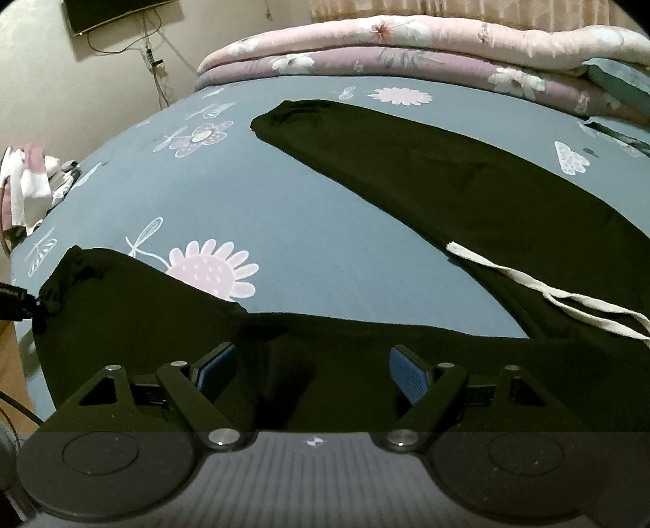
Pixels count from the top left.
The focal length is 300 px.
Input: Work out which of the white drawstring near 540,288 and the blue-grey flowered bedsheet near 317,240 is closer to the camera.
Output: That's the white drawstring.
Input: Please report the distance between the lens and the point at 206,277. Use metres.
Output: Around 0.298 m.
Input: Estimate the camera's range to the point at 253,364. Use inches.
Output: Depth: 8.5 in.
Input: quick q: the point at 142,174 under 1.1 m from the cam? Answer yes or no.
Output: yes
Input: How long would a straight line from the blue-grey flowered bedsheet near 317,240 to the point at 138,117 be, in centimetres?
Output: That's roughly 185.2 cm.
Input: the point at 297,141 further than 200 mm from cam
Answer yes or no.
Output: yes
